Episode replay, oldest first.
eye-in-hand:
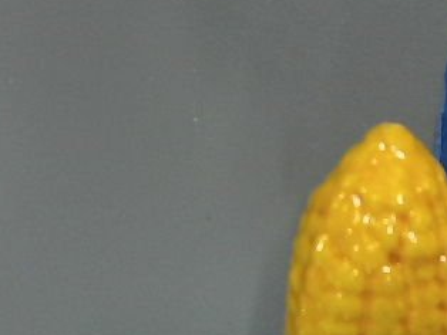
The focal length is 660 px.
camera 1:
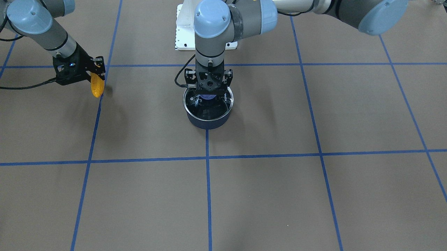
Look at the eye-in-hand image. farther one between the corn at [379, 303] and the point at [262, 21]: point at [262, 21]
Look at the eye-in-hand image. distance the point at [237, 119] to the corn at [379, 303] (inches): 3.7
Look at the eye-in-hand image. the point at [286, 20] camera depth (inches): 8.0
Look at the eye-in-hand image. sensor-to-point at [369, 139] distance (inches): 6.0
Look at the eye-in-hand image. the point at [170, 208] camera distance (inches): 8.9
